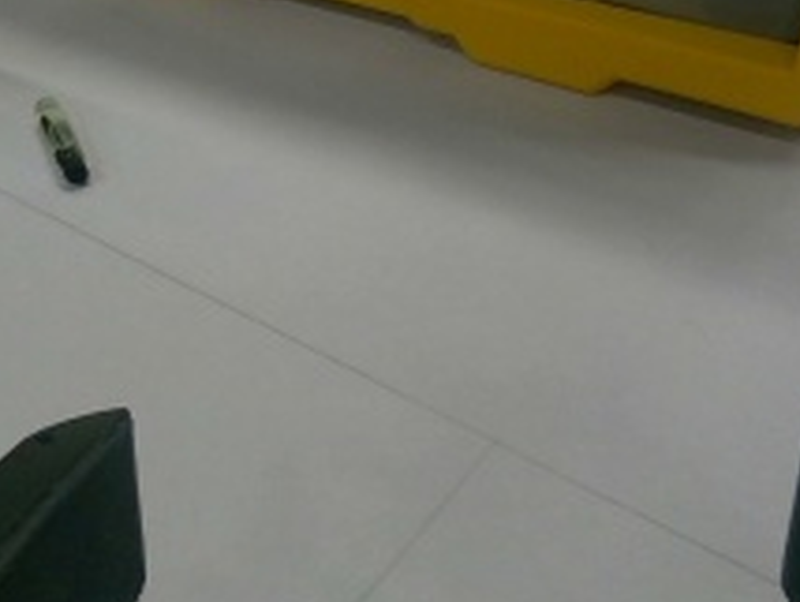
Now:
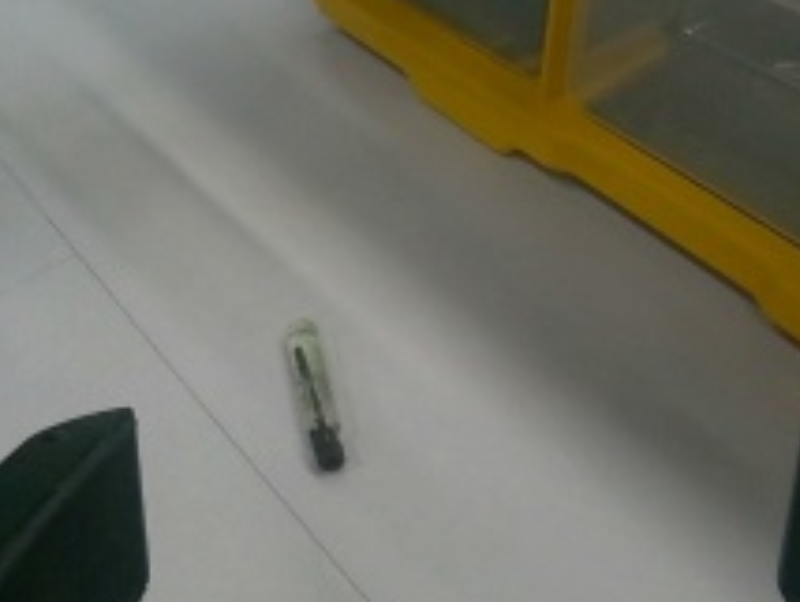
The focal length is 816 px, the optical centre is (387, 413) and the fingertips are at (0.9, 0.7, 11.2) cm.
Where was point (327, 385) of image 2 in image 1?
[68, 130]
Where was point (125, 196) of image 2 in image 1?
out of view
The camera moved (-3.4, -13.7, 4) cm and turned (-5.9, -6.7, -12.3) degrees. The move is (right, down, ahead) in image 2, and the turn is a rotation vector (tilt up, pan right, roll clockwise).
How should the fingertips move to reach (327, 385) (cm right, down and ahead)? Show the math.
In image 1: (68, 130)
Lens distortion: small
Without the rotation = (68, 130) rotated by (5.9, 6.7, 12.3) degrees = (237, -9)
Parallax in y = -9 − 385 = -394 px
Pixels from centre = -9 − 413 = -422 px
Depth = (focal length × move down − pixels from centre × move ahead) ÷ parallax = (816 × (-13.7) − (-422) × 4) ÷ (-394) = (-11179.2 − (-1688)) ÷ (-394) = -9491.2 ÷ (-394) = 24.1 cm
Right of the camera = (x − centre x) × depth ÷ focal length = (327 − 387) × 24.1 ÷ 816 = -1.8 cm
Down from the camera = (y − centre y) × depth ÷ focal length = (385 − 413) × 24.1 ÷ 816 = -0.8 cm
Offset = (right, down, depth) − fingertips = (-1.8, -0.8, 24.1) − (0.9, 0.7, 11.2) = (-2.7, -1.5, 12.9) cm
Between the fingers? no
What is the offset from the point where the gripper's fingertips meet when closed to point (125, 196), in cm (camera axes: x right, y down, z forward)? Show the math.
In image 1: out of view, so can't triangulate
Depth by eye ≈ 30.3 cm
Right of the camera = (x − centre x) × depth ÷ focal length = (125 − 387) × 30.3 ÷ 816 = -9.7 cm
Down from the camera = (y − centre y) × depth ÷ focal length = (196 − 413) × 30.3 ÷ 816 = -8.1 cm
Offset = (right, down, depth) − fingertips = (-9.7, -8.1, 30.3) − (0.9, 0.7, 11.2) = (-10.6, -8.8, 19.1) cm
Between the fingers? no
